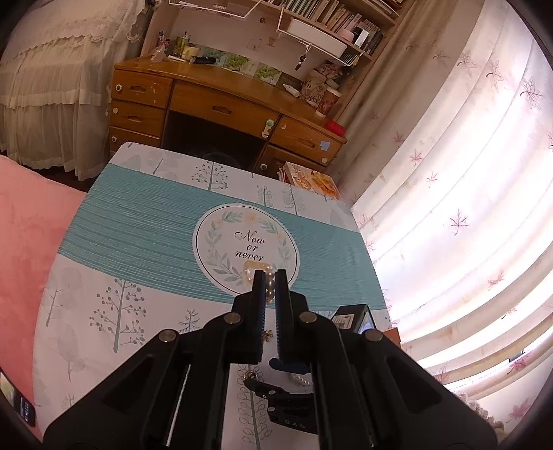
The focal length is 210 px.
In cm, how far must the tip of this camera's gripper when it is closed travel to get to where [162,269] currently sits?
22.9

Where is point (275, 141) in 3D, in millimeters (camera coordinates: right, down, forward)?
(21, -356, 952)

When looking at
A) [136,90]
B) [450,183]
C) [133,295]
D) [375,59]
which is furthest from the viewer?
[375,59]

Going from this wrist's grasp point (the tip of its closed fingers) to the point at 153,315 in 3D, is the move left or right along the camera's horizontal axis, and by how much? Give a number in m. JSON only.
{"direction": "left", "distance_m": 0.160}

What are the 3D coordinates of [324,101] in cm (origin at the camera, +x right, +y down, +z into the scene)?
(28.8, -62.6, 100.6)

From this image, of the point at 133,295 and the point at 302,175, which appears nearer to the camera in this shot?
the point at 133,295

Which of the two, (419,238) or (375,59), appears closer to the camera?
(419,238)

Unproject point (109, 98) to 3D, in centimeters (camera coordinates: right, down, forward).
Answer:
(-80.9, -59.5, 69.8)

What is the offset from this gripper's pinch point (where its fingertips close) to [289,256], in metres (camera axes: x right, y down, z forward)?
(0.035, 0.041, 0.279)

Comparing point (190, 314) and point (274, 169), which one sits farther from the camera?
point (274, 169)

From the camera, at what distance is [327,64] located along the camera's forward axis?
106.6cm

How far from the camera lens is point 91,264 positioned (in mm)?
228

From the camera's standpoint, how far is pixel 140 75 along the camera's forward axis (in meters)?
0.649

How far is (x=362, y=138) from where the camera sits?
0.916 meters

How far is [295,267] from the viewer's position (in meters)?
0.398

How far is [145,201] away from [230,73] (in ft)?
3.455

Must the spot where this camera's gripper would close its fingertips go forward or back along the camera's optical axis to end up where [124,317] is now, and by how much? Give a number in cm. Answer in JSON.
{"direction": "forward", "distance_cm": 8.1}

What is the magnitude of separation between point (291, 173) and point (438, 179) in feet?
1.800

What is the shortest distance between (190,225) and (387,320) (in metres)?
0.471

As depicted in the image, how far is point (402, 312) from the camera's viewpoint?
0.515 meters

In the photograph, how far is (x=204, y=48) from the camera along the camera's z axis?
983 millimetres

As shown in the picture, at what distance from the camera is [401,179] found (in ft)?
2.101

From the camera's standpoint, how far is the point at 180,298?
27.0 centimetres

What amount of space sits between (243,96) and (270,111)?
137 mm

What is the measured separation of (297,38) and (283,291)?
1133mm

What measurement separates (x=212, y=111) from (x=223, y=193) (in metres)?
0.586

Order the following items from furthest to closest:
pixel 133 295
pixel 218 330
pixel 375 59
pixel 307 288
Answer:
pixel 375 59 → pixel 307 288 → pixel 133 295 → pixel 218 330
